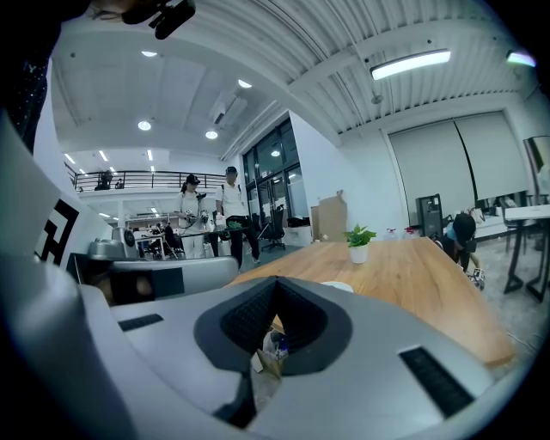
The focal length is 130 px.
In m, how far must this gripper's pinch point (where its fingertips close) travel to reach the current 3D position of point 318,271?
0.590

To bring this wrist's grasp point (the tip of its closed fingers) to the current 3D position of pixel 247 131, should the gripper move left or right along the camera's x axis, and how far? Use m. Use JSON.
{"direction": "left", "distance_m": 1.267}

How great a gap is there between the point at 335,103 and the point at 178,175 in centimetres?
632.4

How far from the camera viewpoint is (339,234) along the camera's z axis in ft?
9.488

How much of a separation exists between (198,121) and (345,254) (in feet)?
22.026

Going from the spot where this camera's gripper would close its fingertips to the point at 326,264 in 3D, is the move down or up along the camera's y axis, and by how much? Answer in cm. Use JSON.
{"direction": "down", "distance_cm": 21.6}

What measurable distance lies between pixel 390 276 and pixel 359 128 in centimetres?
327.5

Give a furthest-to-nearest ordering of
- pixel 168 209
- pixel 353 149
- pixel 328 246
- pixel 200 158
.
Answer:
1. pixel 200 158
2. pixel 168 209
3. pixel 353 149
4. pixel 328 246

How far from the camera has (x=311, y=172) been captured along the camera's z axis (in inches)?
135.47

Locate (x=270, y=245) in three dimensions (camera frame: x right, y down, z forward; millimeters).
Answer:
(-179, 767, 3419)

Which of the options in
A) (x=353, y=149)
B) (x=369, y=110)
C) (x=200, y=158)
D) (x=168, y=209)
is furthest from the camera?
(x=200, y=158)

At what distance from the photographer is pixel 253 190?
600.8 centimetres

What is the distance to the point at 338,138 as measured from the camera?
8.414 feet

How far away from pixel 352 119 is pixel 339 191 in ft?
5.452

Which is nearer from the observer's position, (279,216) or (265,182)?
(279,216)

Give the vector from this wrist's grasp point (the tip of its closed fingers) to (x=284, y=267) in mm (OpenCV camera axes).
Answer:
(54, 251, 637)

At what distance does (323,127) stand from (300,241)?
2708 millimetres

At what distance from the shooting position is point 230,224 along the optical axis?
1642mm

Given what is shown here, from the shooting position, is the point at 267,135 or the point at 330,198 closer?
the point at 330,198

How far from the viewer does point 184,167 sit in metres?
5.074

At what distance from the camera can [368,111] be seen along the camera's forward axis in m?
1.826

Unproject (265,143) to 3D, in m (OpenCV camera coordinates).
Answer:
(-0.524, -3.203, 5.297)

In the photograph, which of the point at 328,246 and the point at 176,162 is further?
the point at 176,162

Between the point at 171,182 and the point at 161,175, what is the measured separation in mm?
561

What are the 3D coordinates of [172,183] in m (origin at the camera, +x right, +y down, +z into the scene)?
(-4.613, -1.462, 4.754)

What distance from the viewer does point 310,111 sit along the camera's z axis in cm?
169.5

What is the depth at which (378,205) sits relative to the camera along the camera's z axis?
2.394m
